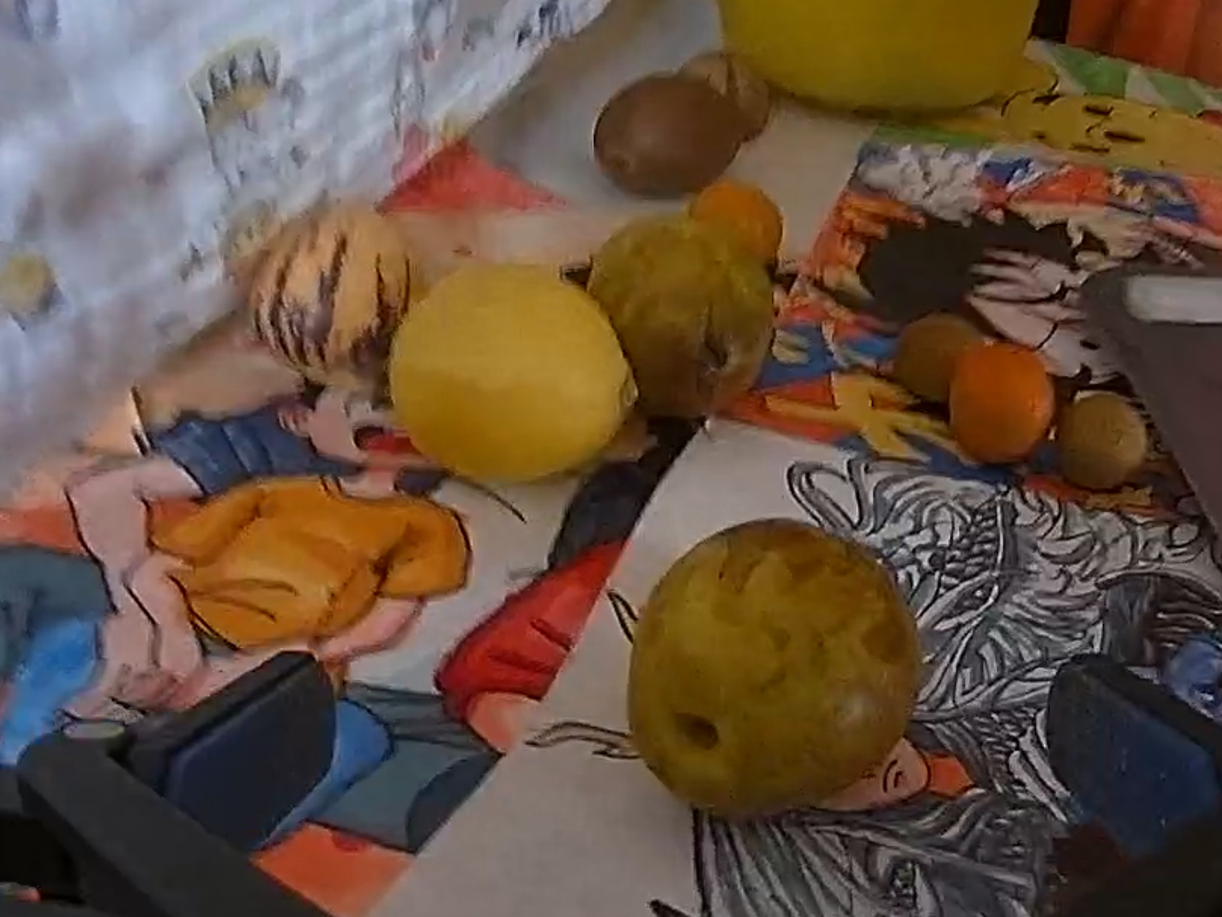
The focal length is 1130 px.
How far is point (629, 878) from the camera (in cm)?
17.8
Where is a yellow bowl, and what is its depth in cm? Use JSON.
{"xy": [836, 21], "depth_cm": 53.0}
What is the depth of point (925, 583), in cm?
25.3
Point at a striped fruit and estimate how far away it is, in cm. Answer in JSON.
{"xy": [333, 280], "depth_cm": 28.8}
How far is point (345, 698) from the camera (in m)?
0.218
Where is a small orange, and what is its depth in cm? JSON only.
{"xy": [1003, 402], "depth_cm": 29.1}
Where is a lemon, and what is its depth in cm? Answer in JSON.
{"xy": [509, 375], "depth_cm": 26.3}
